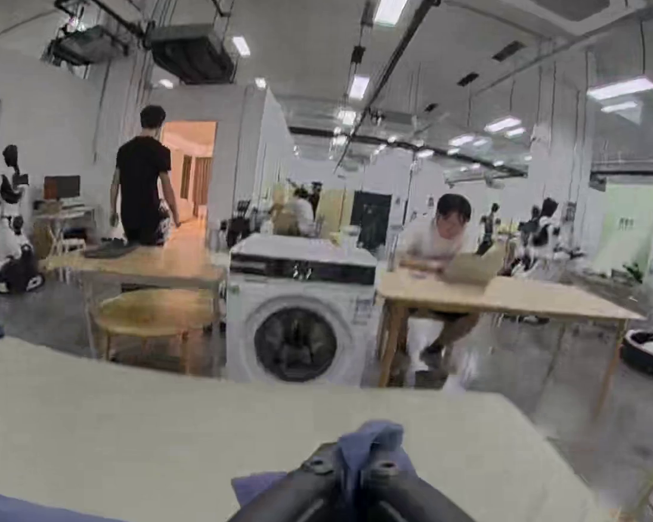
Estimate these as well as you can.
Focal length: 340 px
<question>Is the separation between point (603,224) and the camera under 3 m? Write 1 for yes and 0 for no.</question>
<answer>0</answer>
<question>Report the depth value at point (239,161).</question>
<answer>590.3 cm</answer>
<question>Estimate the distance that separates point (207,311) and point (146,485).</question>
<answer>132.6 cm</answer>
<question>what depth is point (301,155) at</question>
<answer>826.4 cm</answer>
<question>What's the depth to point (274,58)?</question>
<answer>762.0 cm</answer>
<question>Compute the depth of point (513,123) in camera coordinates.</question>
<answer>639.0 cm</answer>
